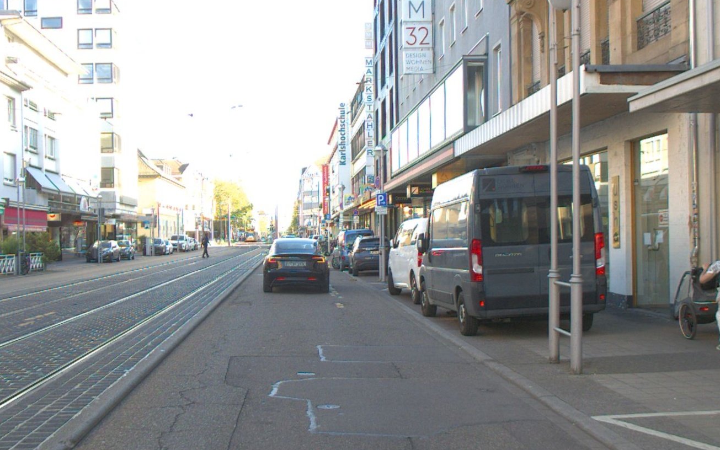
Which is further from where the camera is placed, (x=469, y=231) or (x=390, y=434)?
(x=469, y=231)

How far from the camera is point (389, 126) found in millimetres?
55549

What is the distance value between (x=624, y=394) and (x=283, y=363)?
13.3 ft

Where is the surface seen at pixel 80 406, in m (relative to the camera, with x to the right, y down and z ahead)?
(-2.39, 1.48, 7.47)

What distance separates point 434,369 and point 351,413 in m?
2.83

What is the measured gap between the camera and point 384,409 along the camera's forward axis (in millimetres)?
7937

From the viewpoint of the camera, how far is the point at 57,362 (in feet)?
33.2

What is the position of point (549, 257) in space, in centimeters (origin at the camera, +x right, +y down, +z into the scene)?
(278, 46, 1327)

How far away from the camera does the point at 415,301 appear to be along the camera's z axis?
2056cm

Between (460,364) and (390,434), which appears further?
(460,364)

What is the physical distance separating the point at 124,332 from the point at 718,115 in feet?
31.7

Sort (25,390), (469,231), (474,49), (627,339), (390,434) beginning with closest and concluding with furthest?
1. (390,434)
2. (25,390)
3. (627,339)
4. (469,231)
5. (474,49)

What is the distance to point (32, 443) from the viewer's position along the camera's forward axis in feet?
19.7

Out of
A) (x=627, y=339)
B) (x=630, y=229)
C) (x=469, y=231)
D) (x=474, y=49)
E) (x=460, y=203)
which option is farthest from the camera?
(x=474, y=49)

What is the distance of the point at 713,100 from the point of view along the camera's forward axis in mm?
12662

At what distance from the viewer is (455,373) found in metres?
10.2

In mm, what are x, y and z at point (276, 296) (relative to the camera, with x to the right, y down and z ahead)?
(-2103, 1722, 22254)

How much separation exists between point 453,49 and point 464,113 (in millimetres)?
6987

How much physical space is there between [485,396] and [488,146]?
15.9 metres

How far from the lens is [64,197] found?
6590 centimetres

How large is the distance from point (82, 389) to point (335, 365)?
131 inches

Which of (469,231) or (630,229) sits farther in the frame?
(630,229)

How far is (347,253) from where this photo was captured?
40.5 metres
